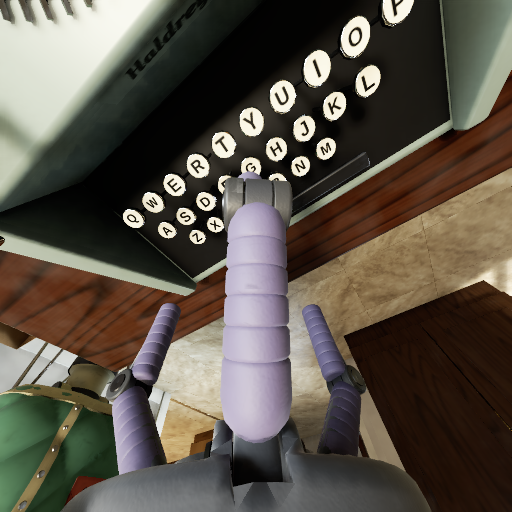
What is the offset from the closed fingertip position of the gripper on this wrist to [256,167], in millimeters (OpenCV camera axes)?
(8, -70, -2)

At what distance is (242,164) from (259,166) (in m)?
0.011

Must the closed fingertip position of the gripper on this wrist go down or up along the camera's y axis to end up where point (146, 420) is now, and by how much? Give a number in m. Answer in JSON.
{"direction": "down", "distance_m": 0.053}

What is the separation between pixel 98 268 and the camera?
0.149 m

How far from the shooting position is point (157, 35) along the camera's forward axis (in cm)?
7.5

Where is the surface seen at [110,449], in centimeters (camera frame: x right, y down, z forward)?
(-31.1, 41.4, 43.0)

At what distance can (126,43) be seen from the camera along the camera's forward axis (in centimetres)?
7.2

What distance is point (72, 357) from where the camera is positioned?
1.539m

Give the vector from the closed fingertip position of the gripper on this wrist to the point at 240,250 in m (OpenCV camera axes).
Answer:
(0.004, -0.015, -0.089)

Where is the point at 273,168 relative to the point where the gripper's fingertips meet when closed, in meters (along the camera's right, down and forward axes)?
(0.022, -0.087, 0.038)

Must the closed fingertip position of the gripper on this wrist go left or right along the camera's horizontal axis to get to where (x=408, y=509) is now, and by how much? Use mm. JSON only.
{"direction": "right", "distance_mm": 31}

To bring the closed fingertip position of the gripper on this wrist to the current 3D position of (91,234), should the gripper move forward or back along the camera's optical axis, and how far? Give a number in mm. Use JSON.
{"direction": "forward", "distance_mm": 20}

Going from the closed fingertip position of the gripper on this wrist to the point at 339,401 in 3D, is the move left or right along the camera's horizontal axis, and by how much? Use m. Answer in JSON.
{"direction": "right", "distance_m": 0.046}

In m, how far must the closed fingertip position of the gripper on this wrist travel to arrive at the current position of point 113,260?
0.106

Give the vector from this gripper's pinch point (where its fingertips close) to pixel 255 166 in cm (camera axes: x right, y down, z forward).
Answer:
(0.7, -7.1, -0.3)

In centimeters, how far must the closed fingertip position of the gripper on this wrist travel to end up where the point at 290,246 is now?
12.0

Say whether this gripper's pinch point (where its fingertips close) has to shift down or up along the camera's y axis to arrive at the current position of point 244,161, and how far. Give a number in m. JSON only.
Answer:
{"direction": "up", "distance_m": 0.073}

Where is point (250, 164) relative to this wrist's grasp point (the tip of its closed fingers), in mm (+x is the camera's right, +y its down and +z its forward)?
(4, -71, -3)
